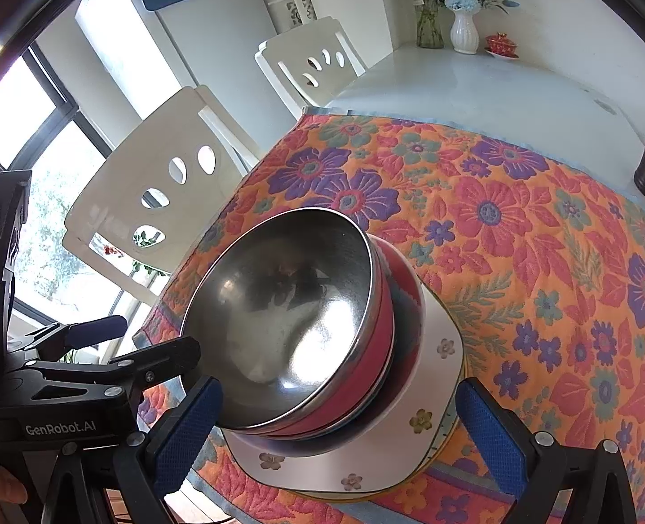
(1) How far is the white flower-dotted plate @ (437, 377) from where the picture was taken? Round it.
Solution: 16 centimetres.
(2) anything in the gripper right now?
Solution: No, the jaws are open and not holding anything.
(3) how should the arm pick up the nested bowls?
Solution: grip the rim, keep level
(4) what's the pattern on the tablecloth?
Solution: colorful flowers and leaves on orange
